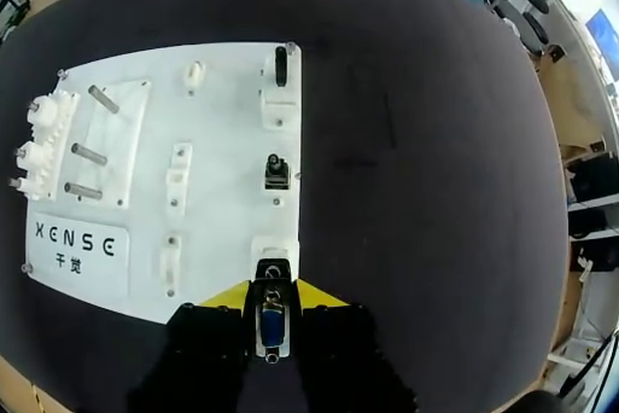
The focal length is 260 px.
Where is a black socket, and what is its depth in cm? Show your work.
Location: (275, 172)
Edges: (277, 155), (277, 188)
Size in pixels = 188 − 155 = 33 px
Actual size ≈ 2.3 cm
Distance = focal length × actual size ÷ size in pixels = 260 × 2.3 ÷ 33 = 18.1 cm
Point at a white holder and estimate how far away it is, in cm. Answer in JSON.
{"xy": [280, 112], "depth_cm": 18.6}
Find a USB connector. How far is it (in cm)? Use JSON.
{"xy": [270, 326], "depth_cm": 9.5}
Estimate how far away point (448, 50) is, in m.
0.237
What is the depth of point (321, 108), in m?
0.212
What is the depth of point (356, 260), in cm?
19.3
